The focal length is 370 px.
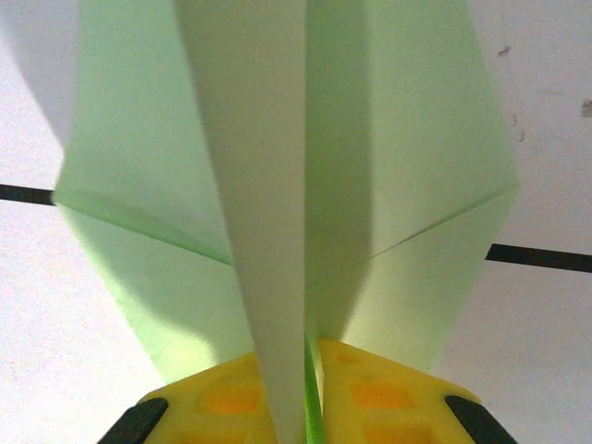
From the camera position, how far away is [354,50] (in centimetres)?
7.2

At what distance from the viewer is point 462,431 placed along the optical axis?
0.054m

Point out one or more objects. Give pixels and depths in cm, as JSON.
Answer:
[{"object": "paper plane", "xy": [407, 166], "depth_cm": 7.8}]

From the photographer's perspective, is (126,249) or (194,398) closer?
(194,398)

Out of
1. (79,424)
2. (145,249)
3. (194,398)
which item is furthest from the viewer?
(79,424)

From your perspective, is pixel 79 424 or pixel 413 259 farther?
pixel 79 424

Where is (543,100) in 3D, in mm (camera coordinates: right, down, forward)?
(50, -25, 72)

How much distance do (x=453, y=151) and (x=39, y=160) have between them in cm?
9.7

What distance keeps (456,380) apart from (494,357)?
0.011m

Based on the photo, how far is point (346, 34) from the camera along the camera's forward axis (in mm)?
72

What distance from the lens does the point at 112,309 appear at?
0.098 meters

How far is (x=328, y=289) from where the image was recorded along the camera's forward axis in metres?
0.087

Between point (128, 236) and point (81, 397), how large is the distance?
0.184 ft

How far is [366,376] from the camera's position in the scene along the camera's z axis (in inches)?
2.80

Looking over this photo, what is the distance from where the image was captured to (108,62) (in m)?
0.079

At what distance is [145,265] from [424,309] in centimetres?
6.9

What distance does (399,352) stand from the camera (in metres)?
0.090

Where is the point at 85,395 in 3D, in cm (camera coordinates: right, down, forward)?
(-6.2, 5.0, 10.7)
